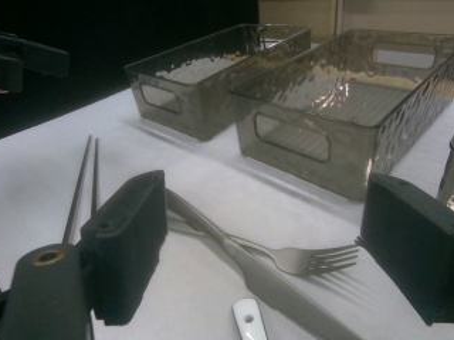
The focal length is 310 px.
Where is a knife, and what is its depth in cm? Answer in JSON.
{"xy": [285, 299], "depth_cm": 20.7}
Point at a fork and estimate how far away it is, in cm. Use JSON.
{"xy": [298, 261], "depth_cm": 23.0}
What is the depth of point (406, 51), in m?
0.412
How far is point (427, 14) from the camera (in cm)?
83.2
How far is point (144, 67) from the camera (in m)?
0.452
